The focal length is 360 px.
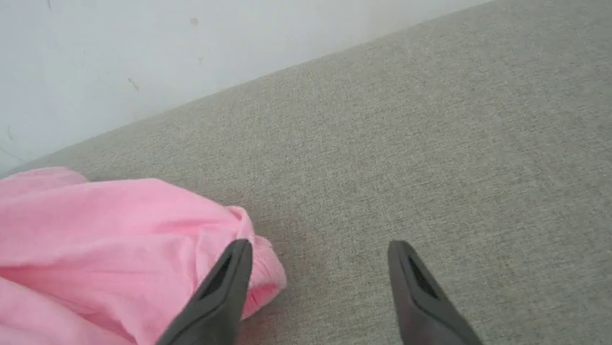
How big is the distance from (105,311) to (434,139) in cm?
21.7

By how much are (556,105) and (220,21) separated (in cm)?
40.1

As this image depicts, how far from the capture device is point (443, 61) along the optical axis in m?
0.306

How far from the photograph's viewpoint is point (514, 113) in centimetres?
23.4

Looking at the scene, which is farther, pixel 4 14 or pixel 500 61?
pixel 4 14

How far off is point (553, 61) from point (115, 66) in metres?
0.514

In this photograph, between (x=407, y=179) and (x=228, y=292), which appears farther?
(x=407, y=179)

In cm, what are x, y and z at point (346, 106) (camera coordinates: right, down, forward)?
(3.3, -5.3, 29.2)

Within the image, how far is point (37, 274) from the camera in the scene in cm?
20.3

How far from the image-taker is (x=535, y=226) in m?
0.172

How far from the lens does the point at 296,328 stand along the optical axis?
17.0cm

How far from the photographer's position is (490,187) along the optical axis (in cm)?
19.6

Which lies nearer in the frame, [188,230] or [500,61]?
[188,230]

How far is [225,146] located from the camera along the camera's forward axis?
30.0 centimetres

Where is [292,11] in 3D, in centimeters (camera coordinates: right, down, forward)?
(-1.7, -20.7, 47.9)

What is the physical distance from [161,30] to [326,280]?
1.415 feet

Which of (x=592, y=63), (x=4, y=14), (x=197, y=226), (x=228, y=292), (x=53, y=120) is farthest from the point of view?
(x=53, y=120)

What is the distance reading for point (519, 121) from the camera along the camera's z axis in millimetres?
228

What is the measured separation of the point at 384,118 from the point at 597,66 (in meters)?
0.160

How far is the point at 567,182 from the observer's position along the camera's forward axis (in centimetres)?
18.6

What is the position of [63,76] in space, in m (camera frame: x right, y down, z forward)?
(-0.336, -0.133, 0.514)

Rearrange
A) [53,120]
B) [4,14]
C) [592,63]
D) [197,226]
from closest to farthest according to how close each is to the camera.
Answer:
[197,226] < [592,63] < [4,14] < [53,120]

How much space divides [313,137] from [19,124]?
526 millimetres
